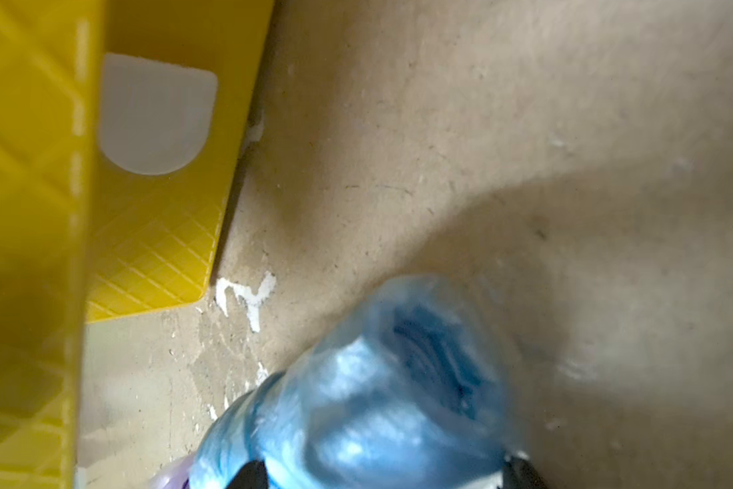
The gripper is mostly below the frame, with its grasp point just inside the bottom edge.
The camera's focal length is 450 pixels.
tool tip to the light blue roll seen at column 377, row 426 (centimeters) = 1.4
